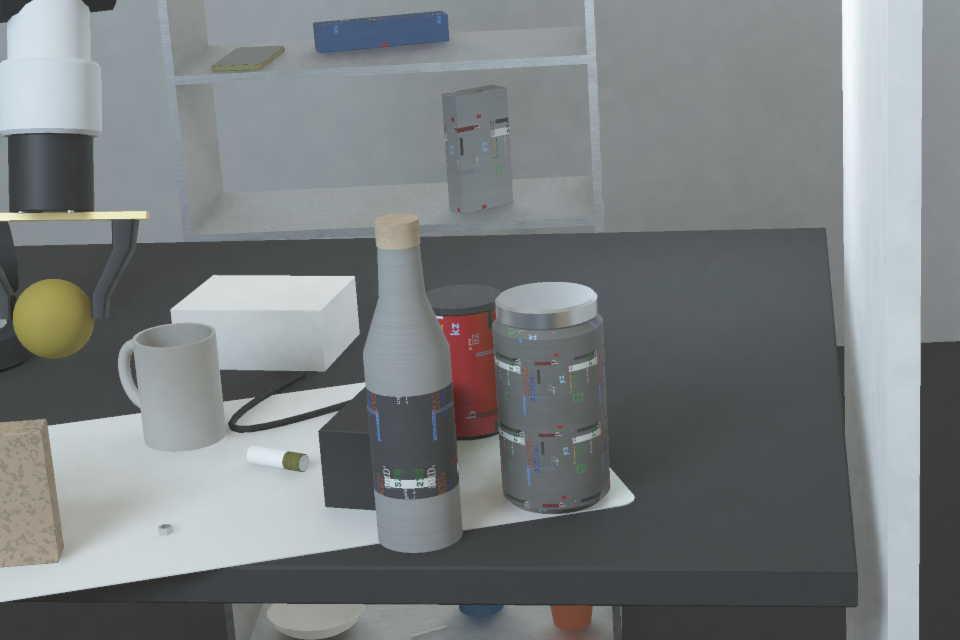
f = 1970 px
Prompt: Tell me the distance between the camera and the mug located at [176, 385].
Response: 5.1ft

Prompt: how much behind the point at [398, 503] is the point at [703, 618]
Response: 5.9ft

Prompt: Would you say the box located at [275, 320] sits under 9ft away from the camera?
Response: Yes

